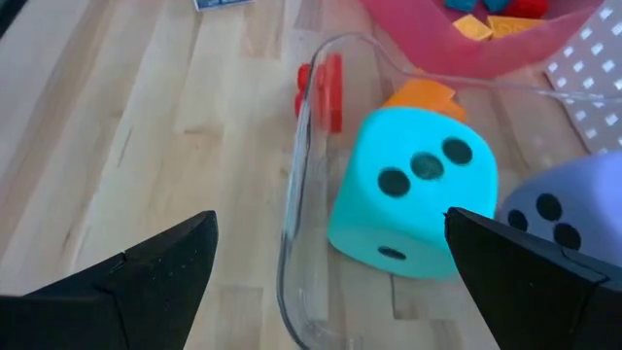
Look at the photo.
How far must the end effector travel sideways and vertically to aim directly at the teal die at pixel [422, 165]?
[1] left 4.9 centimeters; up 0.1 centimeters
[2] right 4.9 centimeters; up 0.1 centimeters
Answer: 2
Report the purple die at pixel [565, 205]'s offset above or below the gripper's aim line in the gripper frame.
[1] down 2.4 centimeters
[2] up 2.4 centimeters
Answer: 1
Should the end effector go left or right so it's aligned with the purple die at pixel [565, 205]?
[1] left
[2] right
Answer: 2
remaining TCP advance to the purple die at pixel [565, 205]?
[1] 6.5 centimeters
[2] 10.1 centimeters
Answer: 1
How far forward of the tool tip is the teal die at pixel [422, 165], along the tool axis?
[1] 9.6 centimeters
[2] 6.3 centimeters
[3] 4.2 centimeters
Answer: 2
